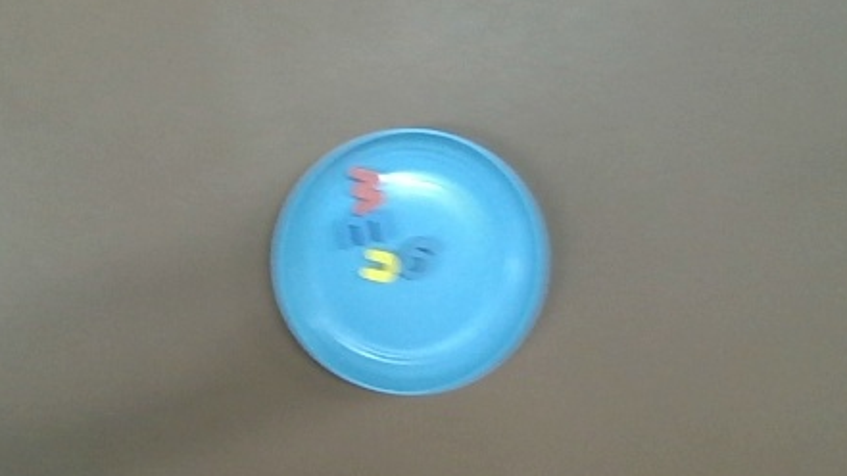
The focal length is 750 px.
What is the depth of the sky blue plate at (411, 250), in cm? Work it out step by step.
Real span ≈ 20.2 cm
Edge pixels: (271, 261), (548, 261)
Span in the image = 548 - 271 = 277 px
Distance from the camera = focal length * real span / span in the image = 750 * 20.2 / 277 = 54.7 cm
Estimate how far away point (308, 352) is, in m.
0.575
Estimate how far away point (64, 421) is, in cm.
57.9
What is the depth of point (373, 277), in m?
0.562
